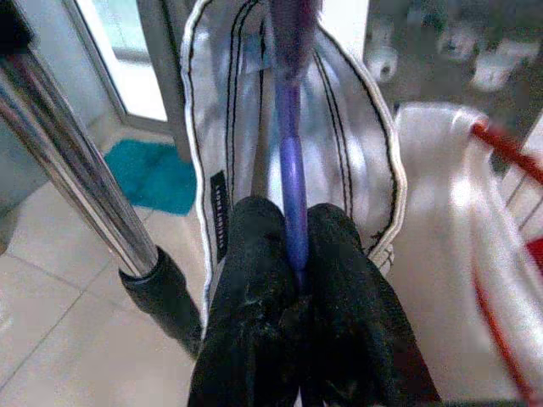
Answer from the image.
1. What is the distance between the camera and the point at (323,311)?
62 millimetres
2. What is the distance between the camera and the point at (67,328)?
932 millimetres
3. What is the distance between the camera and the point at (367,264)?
67 millimetres
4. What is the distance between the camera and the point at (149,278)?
188 millimetres
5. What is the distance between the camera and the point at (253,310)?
57 millimetres
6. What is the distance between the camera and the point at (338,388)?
57 millimetres
